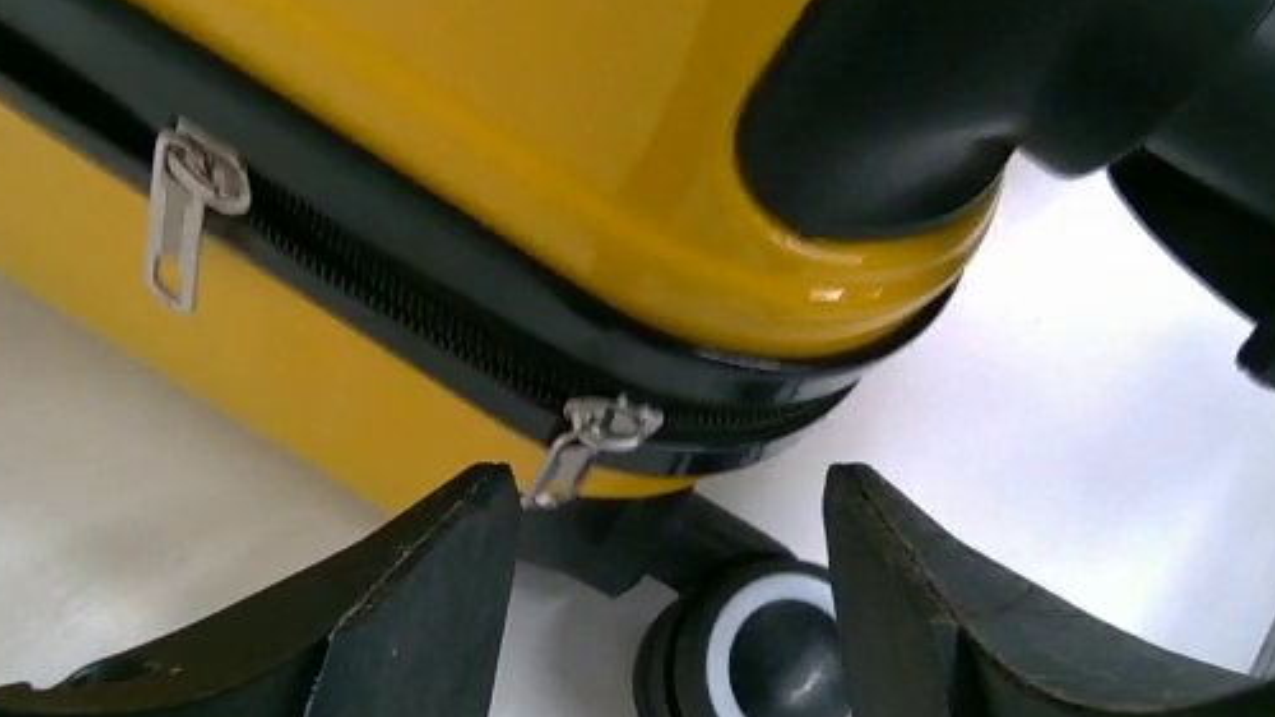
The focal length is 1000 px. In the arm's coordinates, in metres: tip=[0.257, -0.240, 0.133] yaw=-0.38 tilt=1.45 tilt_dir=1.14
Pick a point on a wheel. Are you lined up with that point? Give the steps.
Wheel: pixel (758, 672)
Where the gripper would land if lowered vertically: (480, 683)
Error right in the image ~ 0.061 m
Error up in the image ~ -0.001 m
Image right, in the arm's axes = (cos(yaw), sin(yaw)) = (cos(-0.38), sin(-0.38)) = (0.929, -0.371)
Image up, in the arm's axes = (-sin(yaw), cos(yaw)) = (0.371, 0.929)
Move = error right * image right + error up * image up = 0.061 * (0.929, -0.371) + (-0.001) * (0.371, 0.929) = (0.056, -0.024) m
Goal = tip + move = (0.257, -0.240) + (0.056, -0.024) = (0.313, -0.264) m
Length of the move = sqrt(0.056**2 + (-0.024)**2) = 0.061 m
Lined up (within 0.02 m)? 0.061 >= 0.02, so no
